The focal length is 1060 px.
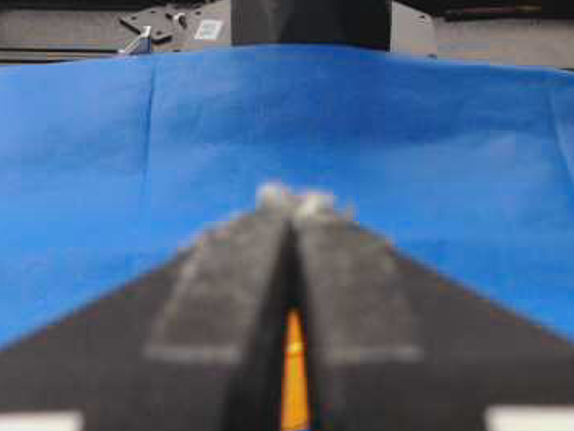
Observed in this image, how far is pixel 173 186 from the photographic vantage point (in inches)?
22.25

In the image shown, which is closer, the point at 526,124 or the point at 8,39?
the point at 526,124

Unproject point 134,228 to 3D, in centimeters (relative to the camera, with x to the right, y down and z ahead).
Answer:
(-7.8, 0.7, 54.0)

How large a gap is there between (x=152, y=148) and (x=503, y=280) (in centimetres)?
21.4

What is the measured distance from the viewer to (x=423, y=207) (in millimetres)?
544

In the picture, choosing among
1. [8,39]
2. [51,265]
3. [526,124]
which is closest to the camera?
[51,265]

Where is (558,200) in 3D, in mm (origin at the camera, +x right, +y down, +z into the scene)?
(141, -8, 547)

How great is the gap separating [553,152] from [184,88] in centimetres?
21.7

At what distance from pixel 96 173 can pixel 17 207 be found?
0.05 m

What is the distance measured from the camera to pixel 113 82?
2.111 feet

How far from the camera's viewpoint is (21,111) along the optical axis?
628 mm

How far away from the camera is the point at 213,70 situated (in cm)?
63.4

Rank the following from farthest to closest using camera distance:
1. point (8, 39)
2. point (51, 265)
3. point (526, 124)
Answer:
1. point (8, 39)
2. point (526, 124)
3. point (51, 265)

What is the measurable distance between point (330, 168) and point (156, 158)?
0.10 m

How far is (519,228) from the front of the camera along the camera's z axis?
1.736 ft

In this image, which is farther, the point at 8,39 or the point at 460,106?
the point at 8,39

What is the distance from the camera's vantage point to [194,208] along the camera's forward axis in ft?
1.80

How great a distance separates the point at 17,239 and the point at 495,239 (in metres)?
0.24

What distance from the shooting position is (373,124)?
23.61 inches

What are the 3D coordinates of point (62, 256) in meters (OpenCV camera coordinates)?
(-0.111, 0.020, 0.528)

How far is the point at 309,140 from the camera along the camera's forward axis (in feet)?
1.93

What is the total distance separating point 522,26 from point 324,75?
0.26 m

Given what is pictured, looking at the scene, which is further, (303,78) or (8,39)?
(8,39)
